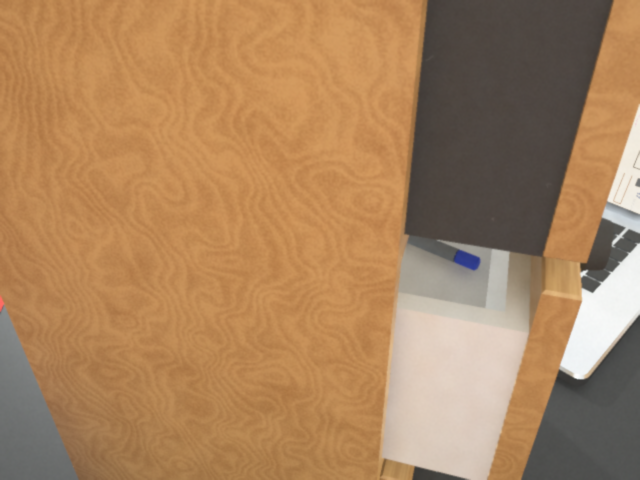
point (x=55, y=371) observed depth (centimetres): 26.9
distance camera to point (x=103, y=151) (centimetres): 18.7
point (x=378, y=403) z-depth (centimetres): 22.1
point (x=54, y=31) depth (centimetres): 16.7
camera depth of point (x=505, y=20) (centimetres): 14.9
